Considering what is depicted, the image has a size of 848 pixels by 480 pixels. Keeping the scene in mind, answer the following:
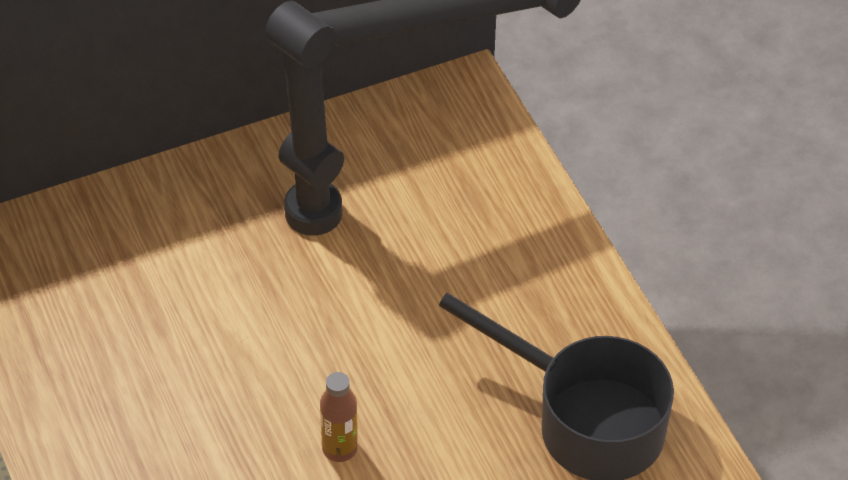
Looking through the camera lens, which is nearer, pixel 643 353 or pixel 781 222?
pixel 643 353

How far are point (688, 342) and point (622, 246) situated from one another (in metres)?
0.239

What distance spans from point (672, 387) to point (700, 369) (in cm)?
103.7

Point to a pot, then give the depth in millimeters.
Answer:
[593,399], 3186 millimeters

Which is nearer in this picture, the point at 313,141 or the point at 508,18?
the point at 313,141

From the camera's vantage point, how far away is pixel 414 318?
327.4 centimetres

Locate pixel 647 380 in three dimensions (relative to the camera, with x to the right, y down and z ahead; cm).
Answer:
(29.8, 18.7, 316.6)

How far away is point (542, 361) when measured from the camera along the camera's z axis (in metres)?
3.113

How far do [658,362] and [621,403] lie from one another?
9.6cm

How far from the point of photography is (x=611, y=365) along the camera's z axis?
318.1 cm

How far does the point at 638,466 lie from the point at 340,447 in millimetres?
389

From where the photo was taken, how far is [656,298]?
4209mm

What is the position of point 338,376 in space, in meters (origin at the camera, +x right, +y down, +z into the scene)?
(-0.109, 0.174, 3.028)

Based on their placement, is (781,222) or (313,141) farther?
(781,222)

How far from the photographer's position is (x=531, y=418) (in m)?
3.170

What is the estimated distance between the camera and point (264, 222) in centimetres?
338.0

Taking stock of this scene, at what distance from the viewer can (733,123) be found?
176.19 inches

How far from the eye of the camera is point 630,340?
10.285 ft
